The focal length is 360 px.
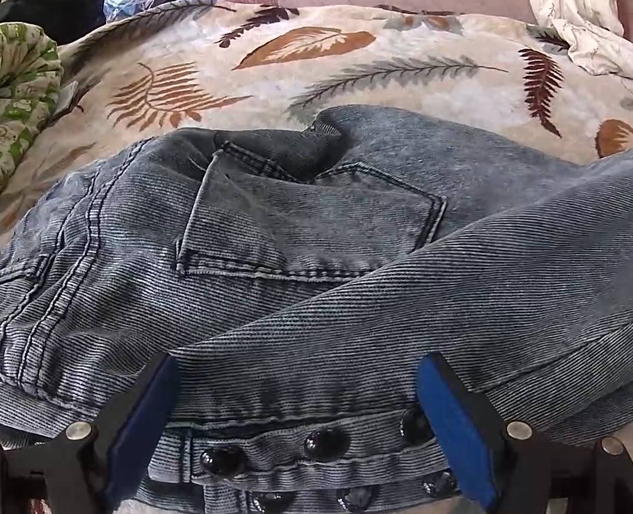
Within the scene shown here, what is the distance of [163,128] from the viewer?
28.4 centimetres

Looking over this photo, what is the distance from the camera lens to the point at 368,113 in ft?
0.776

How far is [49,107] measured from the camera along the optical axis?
1.053 ft

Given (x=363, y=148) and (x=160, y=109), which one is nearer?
(x=363, y=148)

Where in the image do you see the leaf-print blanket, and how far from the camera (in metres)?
(356, 50), 0.358 metres

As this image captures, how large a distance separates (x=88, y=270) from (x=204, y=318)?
0.187ft

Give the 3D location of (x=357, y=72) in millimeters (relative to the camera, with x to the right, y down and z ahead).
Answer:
(43, -183, 326)

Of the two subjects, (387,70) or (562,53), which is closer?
(387,70)

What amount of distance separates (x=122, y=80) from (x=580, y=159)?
1.609 ft

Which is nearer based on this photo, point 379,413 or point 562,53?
point 379,413

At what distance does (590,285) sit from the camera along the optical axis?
125 mm

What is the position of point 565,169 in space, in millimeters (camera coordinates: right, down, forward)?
(184, -64, 214)

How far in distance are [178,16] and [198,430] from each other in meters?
0.537

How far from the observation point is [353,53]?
353mm

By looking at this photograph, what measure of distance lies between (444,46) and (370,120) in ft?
0.800

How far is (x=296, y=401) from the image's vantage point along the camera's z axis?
111 millimetres

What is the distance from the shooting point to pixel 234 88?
0.320 meters

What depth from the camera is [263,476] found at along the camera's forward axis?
0.344 feet
